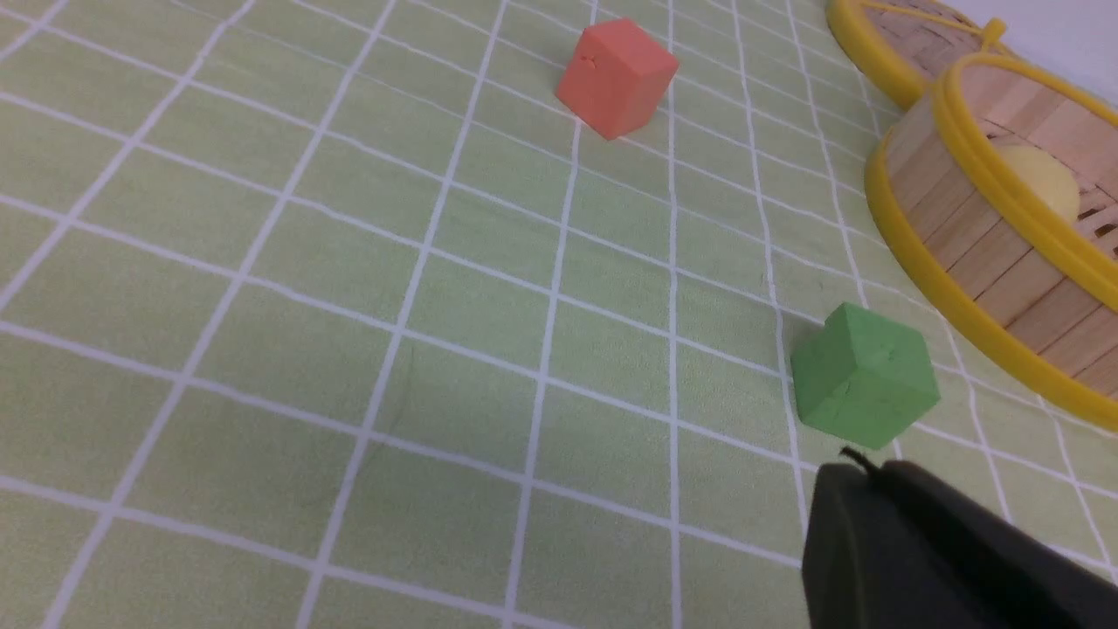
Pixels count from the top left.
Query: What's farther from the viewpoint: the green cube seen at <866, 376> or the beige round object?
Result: The beige round object
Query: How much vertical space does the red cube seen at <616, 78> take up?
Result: 38 millimeters
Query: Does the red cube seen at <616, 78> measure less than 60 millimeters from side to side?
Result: Yes
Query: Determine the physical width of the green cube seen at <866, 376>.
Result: 53 millimeters
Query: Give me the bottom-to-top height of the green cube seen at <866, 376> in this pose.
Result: 35 millimeters
